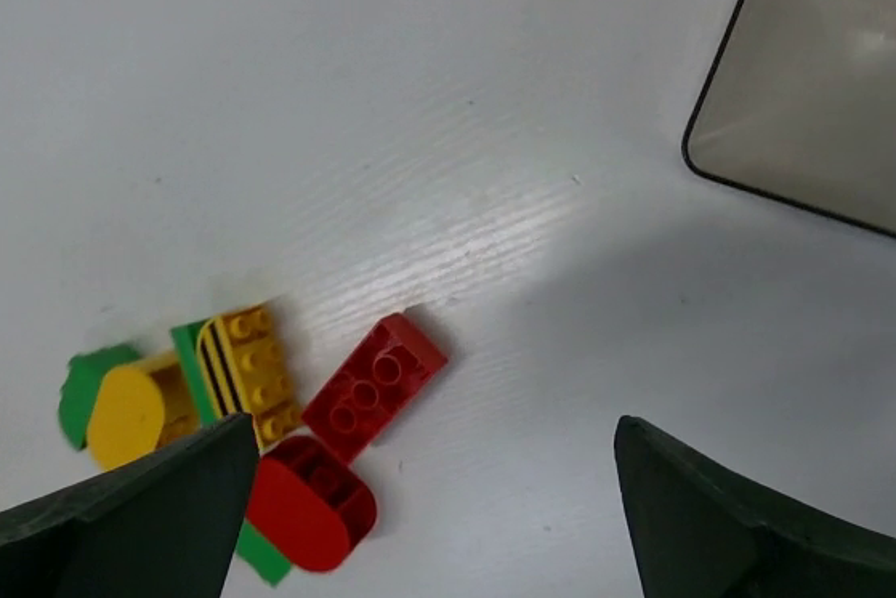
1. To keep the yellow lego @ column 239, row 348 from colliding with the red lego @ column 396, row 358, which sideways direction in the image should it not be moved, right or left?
right
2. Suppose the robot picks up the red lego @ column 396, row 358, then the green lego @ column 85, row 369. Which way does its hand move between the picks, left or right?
left
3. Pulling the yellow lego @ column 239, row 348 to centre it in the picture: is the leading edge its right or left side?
right
